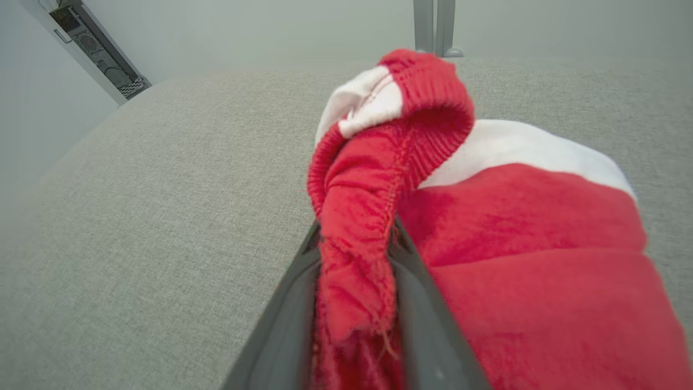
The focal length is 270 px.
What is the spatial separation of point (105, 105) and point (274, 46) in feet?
1.704

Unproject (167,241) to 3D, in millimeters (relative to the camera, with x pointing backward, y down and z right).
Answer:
(-205, 37, -139)

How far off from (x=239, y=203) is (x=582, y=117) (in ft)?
0.871

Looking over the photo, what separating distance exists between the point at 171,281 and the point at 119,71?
42.30 inches

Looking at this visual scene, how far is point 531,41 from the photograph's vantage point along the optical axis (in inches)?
19.08

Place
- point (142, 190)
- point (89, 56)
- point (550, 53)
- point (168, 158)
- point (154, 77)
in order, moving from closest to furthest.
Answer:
point (142, 190) < point (168, 158) < point (550, 53) < point (89, 56) < point (154, 77)

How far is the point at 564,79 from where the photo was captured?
0.227 meters

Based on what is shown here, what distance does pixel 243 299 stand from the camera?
0.162 meters

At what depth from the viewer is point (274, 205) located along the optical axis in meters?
0.200

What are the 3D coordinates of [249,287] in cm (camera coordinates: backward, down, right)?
(-16.6, 5.8, -6.0)

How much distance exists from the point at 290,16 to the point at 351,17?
0.148 meters

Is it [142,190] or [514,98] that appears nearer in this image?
[514,98]

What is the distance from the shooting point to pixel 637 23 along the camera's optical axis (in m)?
0.407

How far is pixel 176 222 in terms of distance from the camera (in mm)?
215

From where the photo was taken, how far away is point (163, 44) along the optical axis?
79.5cm

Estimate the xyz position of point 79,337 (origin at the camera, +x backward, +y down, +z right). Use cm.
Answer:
(-17.9, 10.2, -18.8)

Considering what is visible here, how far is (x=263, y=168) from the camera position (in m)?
0.228

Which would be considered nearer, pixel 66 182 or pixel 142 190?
pixel 142 190

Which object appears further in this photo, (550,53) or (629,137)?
(550,53)

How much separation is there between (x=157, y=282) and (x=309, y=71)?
0.907 ft

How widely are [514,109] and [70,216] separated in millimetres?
429

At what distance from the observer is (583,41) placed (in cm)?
45.7

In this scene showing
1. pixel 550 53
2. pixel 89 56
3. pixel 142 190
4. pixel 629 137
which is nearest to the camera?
pixel 629 137
